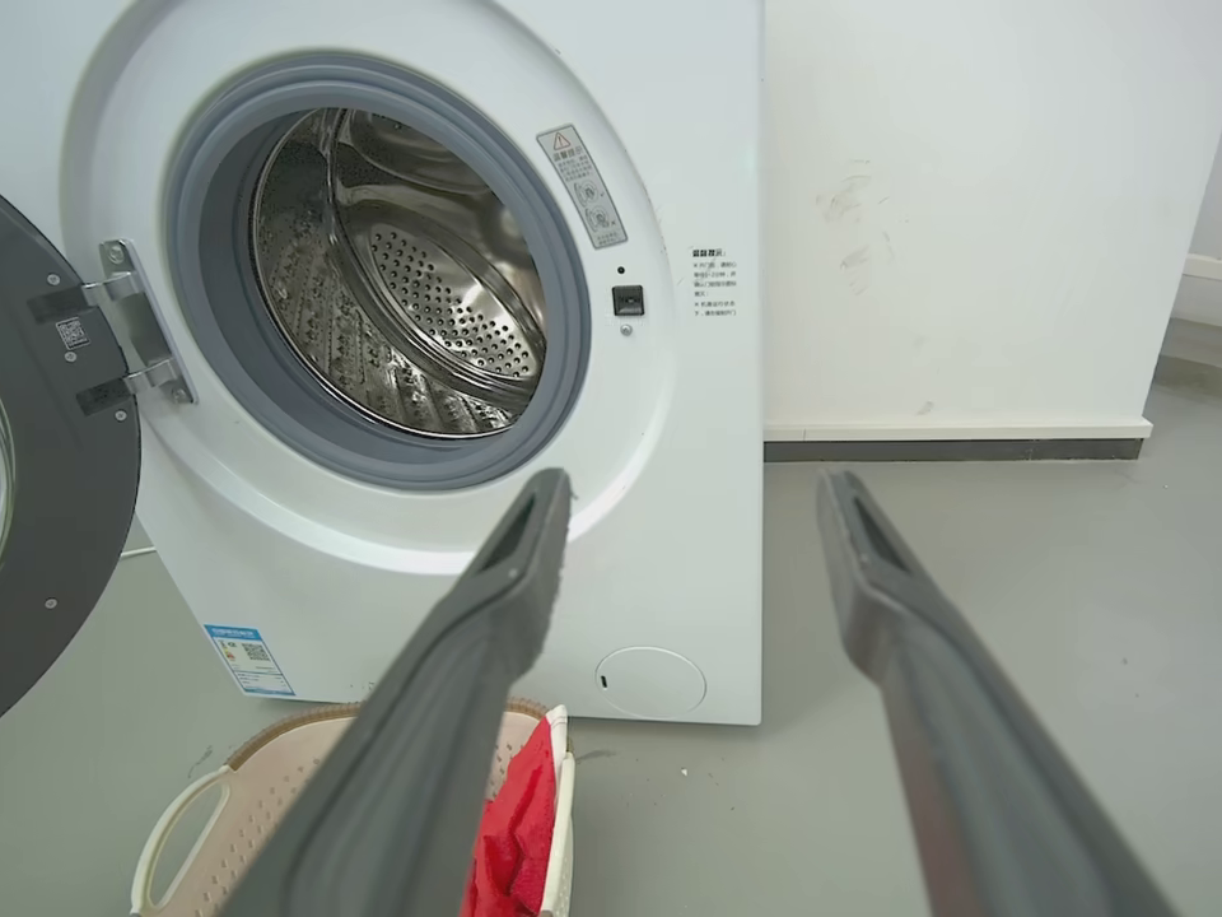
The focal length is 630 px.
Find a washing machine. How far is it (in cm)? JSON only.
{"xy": [315, 252], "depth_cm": 79.4}
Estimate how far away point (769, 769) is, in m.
0.656
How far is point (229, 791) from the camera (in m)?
0.514
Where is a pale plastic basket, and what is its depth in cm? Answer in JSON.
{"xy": [259, 781], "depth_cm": 53.7}
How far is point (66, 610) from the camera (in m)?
0.479
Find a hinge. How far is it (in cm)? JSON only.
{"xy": [117, 294], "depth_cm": 49.2}
